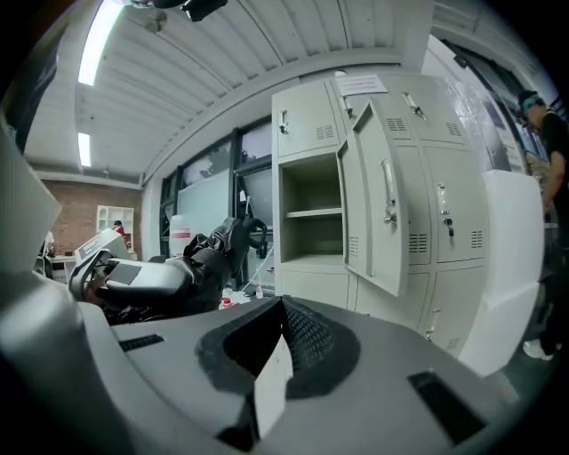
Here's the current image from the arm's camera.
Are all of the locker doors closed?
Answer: No, one is open.
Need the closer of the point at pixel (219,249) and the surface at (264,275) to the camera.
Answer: the point at pixel (219,249)
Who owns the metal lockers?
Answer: The photo can't show who owns the lockers, so I can't tell.
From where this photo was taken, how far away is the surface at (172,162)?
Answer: 222.3 centimetres
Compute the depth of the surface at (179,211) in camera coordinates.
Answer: 227.7 centimetres
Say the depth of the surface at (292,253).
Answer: 62.2 centimetres
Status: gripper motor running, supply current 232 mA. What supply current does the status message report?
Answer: The status message reports a supply current of 232 mA.
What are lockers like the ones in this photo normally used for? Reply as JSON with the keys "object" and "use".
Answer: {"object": "lockers", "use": "storing belongings securely"}
